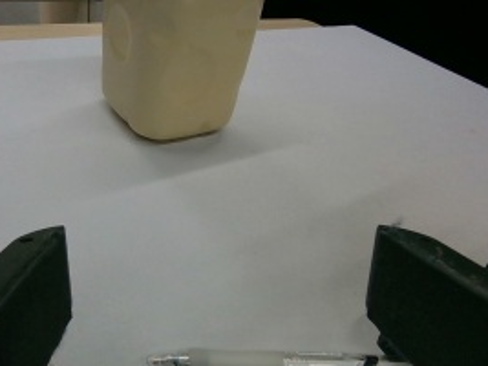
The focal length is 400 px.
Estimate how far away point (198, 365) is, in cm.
15.6
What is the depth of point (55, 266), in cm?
8.9
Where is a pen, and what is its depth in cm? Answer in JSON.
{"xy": [267, 365], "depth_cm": 16.0}
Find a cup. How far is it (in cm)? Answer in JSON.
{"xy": [181, 59], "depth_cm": 23.5}
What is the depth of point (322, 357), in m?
0.167
